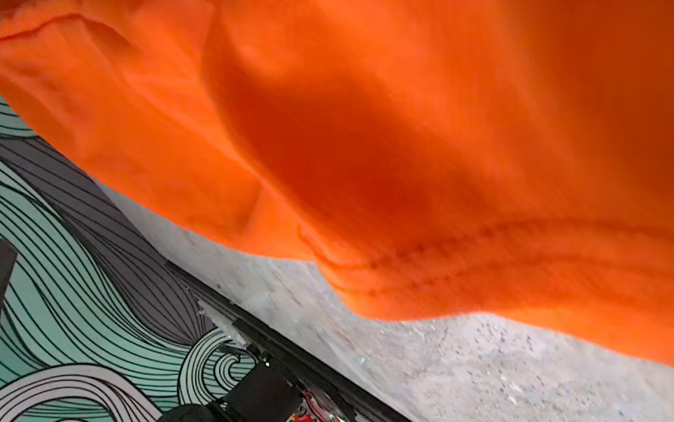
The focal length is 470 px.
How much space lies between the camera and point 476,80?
0.07 metres

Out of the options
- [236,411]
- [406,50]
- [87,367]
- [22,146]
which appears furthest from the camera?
[87,367]

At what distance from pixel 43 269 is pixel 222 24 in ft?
2.23

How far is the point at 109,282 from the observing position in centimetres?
72.8

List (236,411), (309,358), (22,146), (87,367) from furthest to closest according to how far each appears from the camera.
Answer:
(87,367)
(22,146)
(236,411)
(309,358)

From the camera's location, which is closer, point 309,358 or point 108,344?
point 309,358

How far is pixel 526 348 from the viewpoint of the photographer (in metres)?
0.13

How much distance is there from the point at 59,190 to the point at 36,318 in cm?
15.1

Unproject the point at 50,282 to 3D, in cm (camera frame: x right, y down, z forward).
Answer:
(-33.4, 8.7, 69.6)

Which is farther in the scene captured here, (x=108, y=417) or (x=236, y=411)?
(x=108, y=417)

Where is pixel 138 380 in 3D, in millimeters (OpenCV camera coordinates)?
(-272, 232, 767)

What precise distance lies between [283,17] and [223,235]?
15.3cm

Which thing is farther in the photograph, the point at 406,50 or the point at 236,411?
the point at 236,411

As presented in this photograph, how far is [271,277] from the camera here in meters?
0.32

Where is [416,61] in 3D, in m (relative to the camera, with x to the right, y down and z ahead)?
(0.013, -0.022, 0.076)

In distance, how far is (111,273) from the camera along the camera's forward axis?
0.73 meters

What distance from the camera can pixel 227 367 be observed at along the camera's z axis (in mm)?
836

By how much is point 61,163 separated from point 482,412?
0.62 meters

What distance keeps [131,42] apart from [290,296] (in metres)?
0.20

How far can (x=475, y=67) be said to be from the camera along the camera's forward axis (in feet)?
0.23

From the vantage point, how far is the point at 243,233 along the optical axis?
0.22 metres

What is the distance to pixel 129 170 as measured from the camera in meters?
0.28
